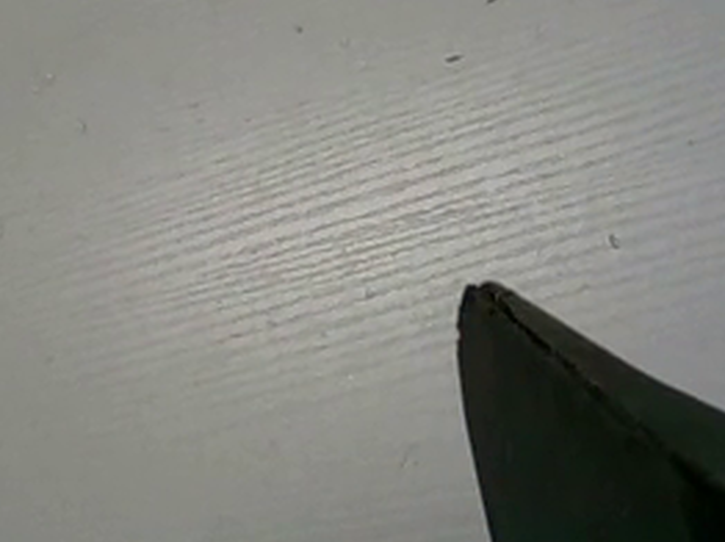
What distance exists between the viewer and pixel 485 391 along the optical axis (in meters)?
0.14

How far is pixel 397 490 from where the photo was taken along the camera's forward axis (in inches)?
13.02

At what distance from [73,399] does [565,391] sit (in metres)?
0.27

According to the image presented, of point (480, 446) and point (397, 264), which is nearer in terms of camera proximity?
point (480, 446)

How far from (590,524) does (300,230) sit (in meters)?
0.25

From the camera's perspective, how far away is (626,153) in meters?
0.33

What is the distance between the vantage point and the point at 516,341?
12.8 centimetres

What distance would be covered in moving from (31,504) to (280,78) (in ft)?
0.53

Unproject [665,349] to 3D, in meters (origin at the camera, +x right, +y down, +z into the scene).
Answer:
(0.084, 0.022, 0.321)

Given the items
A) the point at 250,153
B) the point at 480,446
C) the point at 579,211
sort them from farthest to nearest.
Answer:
1. the point at 250,153
2. the point at 579,211
3. the point at 480,446

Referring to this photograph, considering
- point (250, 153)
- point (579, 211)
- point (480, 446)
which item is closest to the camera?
point (480, 446)

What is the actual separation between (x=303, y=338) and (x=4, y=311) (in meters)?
0.11

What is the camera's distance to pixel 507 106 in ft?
1.10

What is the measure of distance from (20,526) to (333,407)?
113 millimetres

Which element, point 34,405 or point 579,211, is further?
point 34,405

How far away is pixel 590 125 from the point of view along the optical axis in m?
0.33

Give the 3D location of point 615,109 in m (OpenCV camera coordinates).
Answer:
(0.074, -0.048, 0.330)

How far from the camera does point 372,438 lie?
33.4 centimetres

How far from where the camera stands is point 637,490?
0.09 metres

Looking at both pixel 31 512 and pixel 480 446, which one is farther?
pixel 31 512

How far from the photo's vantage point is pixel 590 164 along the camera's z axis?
330mm

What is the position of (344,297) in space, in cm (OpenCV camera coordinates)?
(-0.6, 0.8, 34.0)
